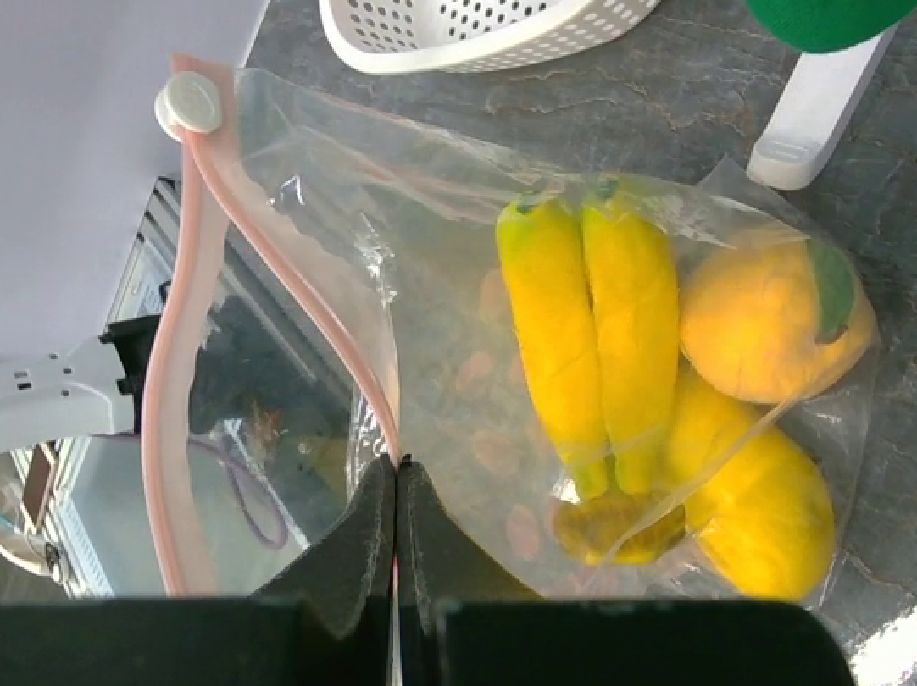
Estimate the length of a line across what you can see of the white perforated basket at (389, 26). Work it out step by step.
True size ~ 19.6 cm
Edge pixels: (324, 25), (636, 25)
Size in pixels = 636 - 324 = 312 px
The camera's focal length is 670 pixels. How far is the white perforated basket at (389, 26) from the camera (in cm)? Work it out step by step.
Depth = focal length * true size / size in pixels = 670 * 19.6 / 312 = 42.1 cm
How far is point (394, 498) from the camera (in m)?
0.120
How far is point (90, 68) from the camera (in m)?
0.640
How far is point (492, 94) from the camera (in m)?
0.455
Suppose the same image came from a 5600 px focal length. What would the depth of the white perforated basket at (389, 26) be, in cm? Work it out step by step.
Depth = focal length * true size / size in pixels = 5600 * 19.6 / 312 = 351.8 cm
